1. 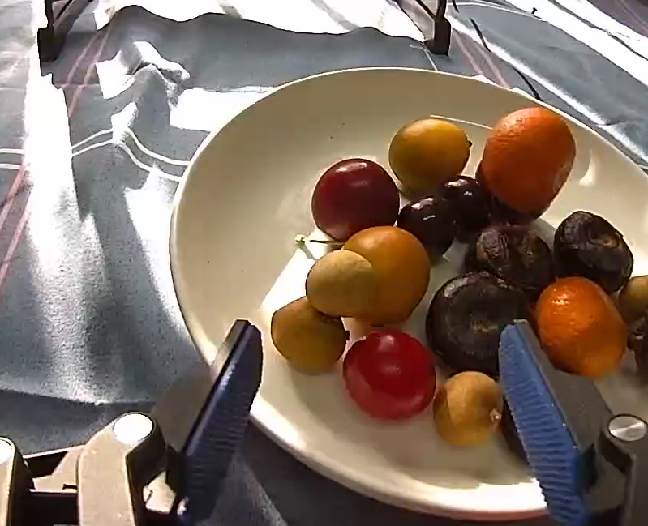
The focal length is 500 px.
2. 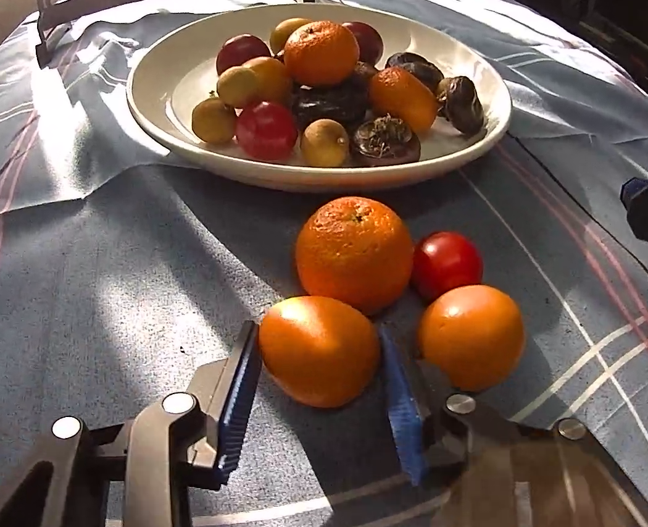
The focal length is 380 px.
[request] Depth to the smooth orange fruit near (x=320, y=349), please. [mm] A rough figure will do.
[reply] 105 mm
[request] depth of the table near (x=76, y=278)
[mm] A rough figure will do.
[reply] 149 mm
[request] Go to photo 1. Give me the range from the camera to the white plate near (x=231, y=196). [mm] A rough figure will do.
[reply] 224 mm
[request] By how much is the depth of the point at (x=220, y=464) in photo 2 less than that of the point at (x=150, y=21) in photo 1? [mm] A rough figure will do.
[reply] 300 mm
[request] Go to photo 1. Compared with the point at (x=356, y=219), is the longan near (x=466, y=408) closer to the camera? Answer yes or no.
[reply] Yes
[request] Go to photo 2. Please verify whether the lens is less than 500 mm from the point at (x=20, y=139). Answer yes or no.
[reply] Yes
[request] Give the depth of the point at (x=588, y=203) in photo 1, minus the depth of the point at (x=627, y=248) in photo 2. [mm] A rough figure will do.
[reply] 85 mm
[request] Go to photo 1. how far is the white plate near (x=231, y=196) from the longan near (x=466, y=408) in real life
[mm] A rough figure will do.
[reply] 136 mm
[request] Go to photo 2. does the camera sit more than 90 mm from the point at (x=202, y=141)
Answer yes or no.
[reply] Yes
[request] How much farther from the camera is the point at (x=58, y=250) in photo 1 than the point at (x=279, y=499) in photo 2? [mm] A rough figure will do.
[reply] 106 mm
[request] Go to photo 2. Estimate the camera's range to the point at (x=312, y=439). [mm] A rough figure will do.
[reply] 121 mm
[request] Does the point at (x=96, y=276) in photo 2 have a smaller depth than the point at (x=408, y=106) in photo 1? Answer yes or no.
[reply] Yes
